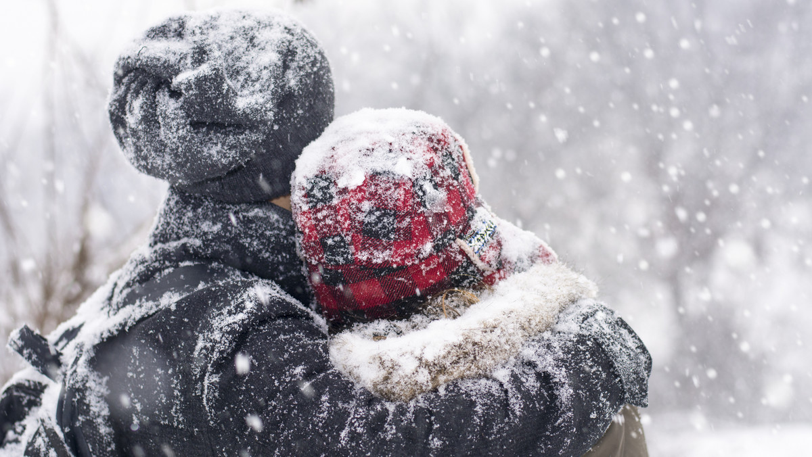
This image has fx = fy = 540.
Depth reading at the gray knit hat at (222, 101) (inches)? 20.9 inches
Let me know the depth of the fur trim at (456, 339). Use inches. 18.6 inches
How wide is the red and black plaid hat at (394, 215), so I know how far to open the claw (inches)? 8.5 inches
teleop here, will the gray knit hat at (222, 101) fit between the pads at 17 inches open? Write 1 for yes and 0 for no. 1
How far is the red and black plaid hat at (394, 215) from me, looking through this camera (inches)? 19.7 inches
